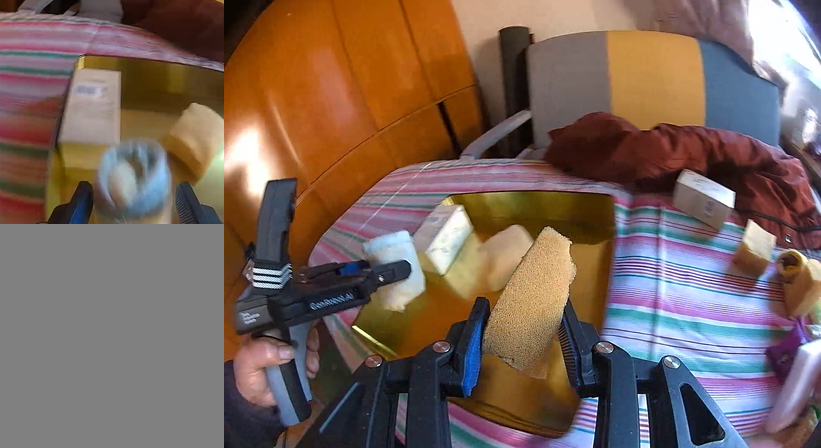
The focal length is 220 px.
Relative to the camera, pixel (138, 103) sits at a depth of 28.9 cm.
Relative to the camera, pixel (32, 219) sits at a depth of 18.2 cm.
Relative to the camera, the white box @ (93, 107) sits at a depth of 20.8 cm.
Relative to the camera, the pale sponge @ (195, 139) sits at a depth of 21.4 cm.
